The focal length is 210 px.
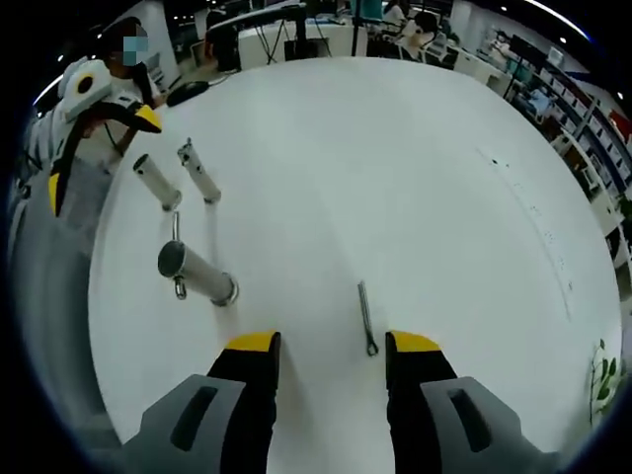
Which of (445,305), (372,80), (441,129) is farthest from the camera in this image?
(372,80)

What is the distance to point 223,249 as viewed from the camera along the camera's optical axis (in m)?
0.151

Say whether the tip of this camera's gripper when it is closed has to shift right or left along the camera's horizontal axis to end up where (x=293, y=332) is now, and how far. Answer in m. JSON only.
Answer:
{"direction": "left", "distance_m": 0.025}

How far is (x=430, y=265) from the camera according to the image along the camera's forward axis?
0.147 metres

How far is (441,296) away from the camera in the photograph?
136 mm

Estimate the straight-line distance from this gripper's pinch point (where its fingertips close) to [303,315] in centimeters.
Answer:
2.3

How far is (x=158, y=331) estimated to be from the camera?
4.61 inches

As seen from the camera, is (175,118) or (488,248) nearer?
(488,248)

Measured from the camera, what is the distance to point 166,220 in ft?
0.537

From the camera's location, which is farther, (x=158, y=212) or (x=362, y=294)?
(x=158, y=212)

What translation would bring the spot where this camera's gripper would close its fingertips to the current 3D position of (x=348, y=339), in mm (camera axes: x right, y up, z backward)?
(10, -1, 1)

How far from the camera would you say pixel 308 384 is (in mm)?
110

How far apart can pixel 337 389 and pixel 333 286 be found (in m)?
0.070

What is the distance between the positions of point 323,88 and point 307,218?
26.7cm

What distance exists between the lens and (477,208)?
175mm

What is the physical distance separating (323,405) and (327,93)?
1.247ft

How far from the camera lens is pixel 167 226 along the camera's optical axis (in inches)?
6.32

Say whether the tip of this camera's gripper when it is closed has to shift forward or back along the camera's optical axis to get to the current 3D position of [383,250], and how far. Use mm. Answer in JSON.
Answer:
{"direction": "forward", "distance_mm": 27}

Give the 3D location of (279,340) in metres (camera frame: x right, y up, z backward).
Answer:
(-0.029, -0.062, -0.119)

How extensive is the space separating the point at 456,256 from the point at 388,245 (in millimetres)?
63

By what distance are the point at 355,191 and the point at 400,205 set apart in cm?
4.1

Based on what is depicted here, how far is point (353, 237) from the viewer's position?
15.7cm

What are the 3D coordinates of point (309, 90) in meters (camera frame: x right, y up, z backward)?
(-0.027, 0.249, -0.280)

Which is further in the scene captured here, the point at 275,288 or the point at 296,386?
the point at 275,288

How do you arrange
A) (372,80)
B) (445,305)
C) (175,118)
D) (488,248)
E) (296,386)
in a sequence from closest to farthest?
1. (296,386)
2. (445,305)
3. (488,248)
4. (175,118)
5. (372,80)

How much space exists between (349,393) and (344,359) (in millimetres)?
24

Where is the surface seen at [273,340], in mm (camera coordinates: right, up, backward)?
(-27, -51, -97)
